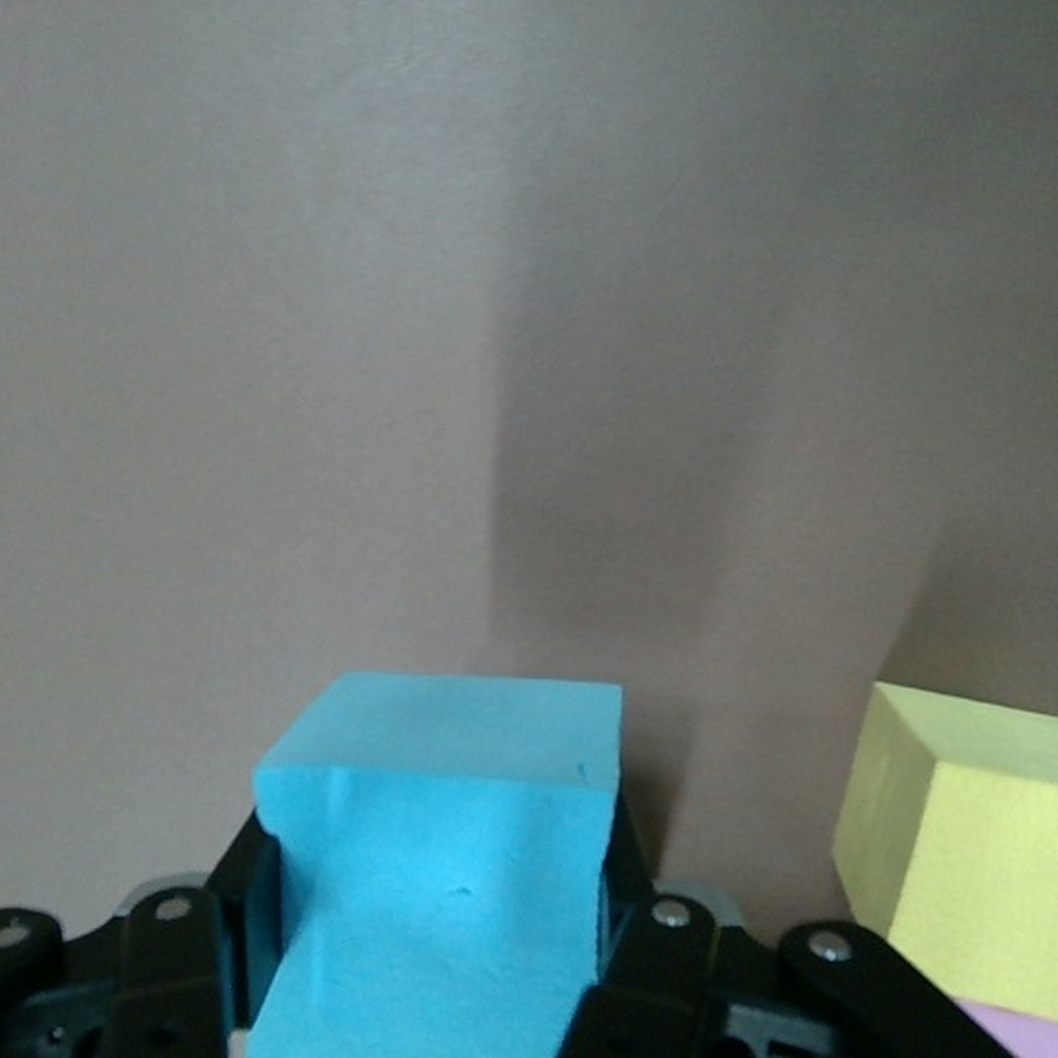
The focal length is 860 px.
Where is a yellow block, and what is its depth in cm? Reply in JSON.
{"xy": [1010, 847], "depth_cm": 20.6}
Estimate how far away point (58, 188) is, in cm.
25.9
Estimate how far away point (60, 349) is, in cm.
26.8
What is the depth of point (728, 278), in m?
0.246
